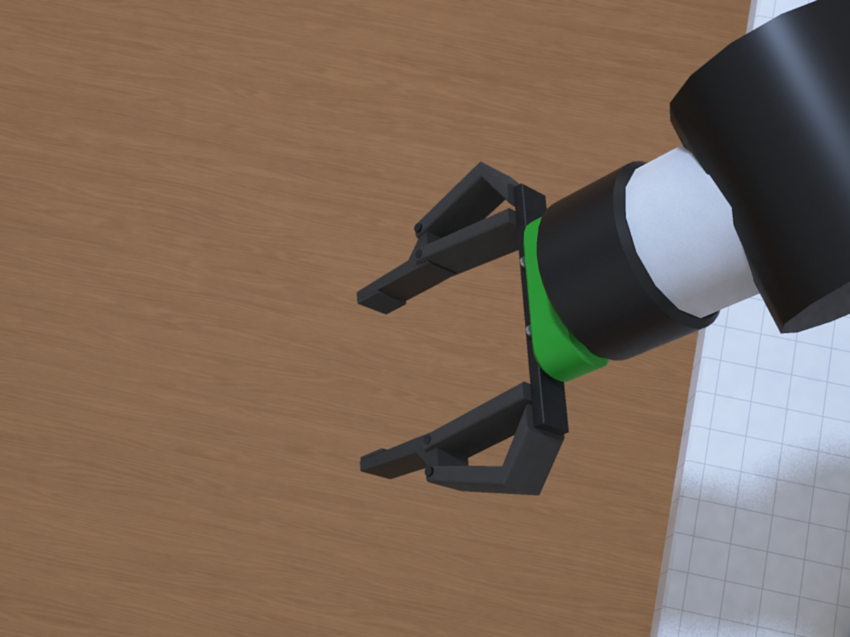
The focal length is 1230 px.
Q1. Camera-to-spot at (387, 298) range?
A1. 62.9 cm

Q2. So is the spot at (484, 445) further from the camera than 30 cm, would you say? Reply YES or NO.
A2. YES

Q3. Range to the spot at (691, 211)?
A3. 46.1 cm

